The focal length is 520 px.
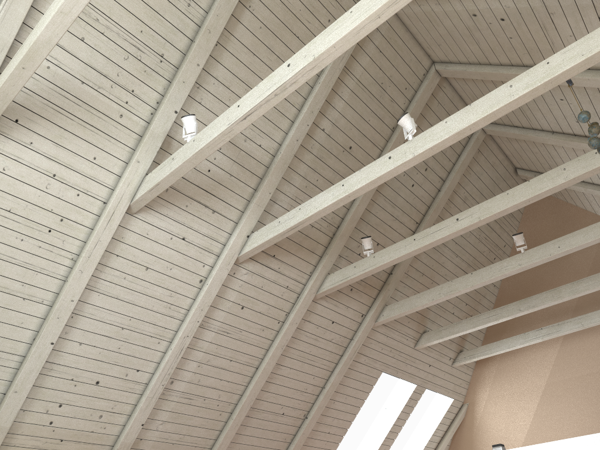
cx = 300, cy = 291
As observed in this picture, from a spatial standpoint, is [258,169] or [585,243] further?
[585,243]

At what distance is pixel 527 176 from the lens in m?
3.56

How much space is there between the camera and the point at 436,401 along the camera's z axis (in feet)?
15.0

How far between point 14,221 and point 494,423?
159 inches

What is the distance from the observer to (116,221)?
2.12 meters

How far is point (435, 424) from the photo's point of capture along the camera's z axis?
450 centimetres

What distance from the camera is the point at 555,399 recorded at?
4.18 metres

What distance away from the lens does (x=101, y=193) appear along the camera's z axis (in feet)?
6.84

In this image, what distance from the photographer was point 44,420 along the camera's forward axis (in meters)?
2.34

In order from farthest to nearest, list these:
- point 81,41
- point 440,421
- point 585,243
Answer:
point 440,421 → point 585,243 → point 81,41

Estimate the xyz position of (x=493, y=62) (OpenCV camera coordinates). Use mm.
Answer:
(948, -1121, 2522)

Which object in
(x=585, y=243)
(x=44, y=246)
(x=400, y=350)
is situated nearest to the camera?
(x=44, y=246)

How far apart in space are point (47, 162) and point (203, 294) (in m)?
0.90

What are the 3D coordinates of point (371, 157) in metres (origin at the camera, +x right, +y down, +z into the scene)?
(0.39, -0.74, 2.83)

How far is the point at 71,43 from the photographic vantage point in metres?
1.82

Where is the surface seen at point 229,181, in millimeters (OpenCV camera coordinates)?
(-326, -515, 2397)

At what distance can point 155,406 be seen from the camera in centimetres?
266

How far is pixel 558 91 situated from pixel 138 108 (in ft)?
6.37

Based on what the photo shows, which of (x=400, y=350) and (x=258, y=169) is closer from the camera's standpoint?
(x=258, y=169)

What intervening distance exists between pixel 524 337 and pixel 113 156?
10.4 feet

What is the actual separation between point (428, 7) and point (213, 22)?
3.34 ft

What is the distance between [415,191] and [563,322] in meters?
1.58

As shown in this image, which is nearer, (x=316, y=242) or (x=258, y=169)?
(x=258, y=169)
